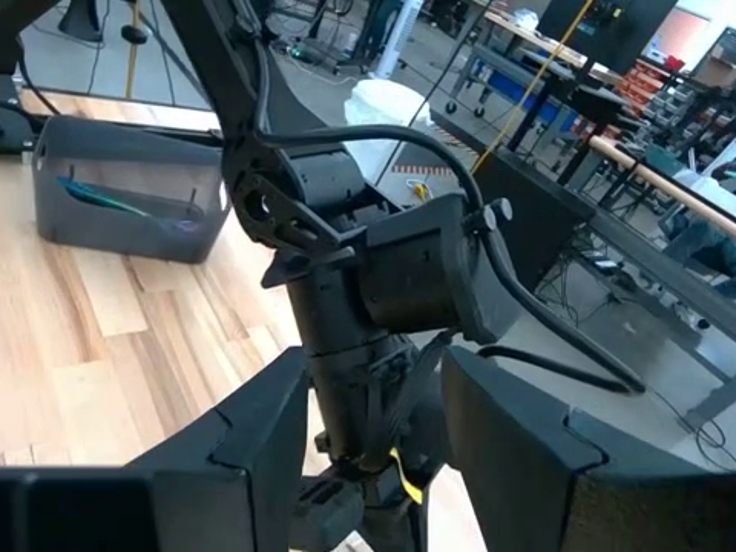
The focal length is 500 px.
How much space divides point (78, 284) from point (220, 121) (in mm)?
275

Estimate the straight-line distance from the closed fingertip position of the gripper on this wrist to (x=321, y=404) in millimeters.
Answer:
197

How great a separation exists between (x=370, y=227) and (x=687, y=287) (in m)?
2.524

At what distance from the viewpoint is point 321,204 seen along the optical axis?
28.5 cm

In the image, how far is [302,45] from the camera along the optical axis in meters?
4.680

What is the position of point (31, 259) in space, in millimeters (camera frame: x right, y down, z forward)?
(-327, -16, 461)

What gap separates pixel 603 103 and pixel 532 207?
0.808 meters

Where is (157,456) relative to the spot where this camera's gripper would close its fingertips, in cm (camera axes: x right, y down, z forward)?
(-2.9, 0.3, -5.1)

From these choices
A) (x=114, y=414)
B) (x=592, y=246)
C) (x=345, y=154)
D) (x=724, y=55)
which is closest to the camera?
(x=345, y=154)

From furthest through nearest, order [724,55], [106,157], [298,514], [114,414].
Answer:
[724,55], [106,157], [114,414], [298,514]

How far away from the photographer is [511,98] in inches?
174.41

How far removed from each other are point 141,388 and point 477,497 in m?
0.389

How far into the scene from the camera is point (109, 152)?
613 mm

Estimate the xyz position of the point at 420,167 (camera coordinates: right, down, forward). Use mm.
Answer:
(369, -767, 3581)

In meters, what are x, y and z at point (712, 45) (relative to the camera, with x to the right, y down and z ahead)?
(2.310, -1.554, 3.501)

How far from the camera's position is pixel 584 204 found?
8.210 feet

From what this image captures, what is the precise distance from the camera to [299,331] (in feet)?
0.969

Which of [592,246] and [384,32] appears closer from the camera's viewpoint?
[592,246]

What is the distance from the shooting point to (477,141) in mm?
4279

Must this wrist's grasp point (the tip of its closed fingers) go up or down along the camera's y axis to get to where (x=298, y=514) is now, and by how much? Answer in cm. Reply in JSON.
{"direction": "down", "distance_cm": 9.6}

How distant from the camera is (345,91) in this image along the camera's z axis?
4286 millimetres

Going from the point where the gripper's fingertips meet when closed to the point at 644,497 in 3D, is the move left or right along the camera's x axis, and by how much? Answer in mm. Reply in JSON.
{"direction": "right", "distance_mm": 24}

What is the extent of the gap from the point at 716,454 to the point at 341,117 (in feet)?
9.851

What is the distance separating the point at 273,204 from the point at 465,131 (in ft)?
14.405

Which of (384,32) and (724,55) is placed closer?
(724,55)

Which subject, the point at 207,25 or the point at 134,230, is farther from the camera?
the point at 134,230

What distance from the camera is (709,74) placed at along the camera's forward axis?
352.4cm
